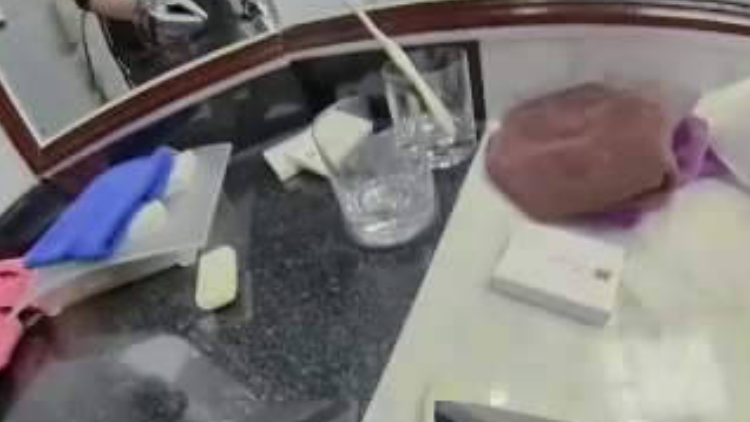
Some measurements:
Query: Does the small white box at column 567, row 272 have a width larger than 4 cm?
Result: Yep.
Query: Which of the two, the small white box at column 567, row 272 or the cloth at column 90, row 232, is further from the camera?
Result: The cloth.
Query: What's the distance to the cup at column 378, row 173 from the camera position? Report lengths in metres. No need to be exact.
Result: Roughly 0.24 m.
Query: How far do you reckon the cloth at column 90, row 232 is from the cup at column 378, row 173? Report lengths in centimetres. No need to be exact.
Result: Roughly 26 cm.
